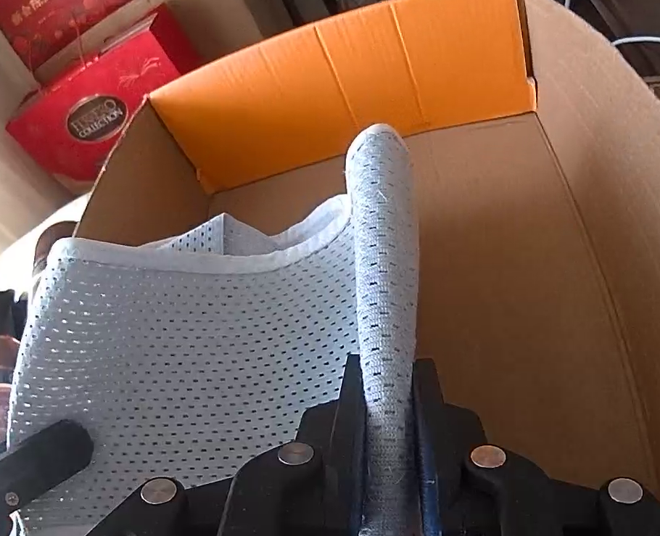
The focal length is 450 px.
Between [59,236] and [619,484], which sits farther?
[59,236]

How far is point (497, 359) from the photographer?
0.18 meters

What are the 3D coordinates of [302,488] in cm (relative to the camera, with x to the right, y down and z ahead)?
(-0.6, 4.0, 7.4)

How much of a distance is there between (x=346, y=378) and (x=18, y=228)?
2.051ft

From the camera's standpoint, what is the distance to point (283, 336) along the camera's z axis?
0.15m

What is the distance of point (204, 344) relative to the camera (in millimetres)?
154

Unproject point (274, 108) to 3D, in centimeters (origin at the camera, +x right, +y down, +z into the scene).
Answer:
(-3.6, -9.7, 26.0)

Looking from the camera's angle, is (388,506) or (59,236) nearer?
(388,506)

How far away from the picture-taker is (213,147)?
28.4 cm

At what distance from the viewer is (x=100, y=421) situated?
139 millimetres

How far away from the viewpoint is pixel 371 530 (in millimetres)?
91

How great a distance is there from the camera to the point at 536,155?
0.23 m

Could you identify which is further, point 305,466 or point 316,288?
point 316,288

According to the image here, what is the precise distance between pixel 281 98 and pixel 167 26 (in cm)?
40.5

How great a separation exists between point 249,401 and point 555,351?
12.9cm

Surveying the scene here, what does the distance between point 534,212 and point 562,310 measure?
0.191 ft

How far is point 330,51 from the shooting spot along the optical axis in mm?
231

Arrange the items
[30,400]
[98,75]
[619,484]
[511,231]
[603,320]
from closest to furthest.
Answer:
1. [619,484]
2. [30,400]
3. [603,320]
4. [511,231]
5. [98,75]

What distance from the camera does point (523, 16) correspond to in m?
0.20

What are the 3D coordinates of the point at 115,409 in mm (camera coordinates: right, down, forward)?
(-78, 51, 142)

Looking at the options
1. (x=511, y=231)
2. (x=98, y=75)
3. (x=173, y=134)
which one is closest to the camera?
(x=511, y=231)

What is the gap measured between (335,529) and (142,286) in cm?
12.6

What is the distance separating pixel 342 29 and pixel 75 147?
57.7cm
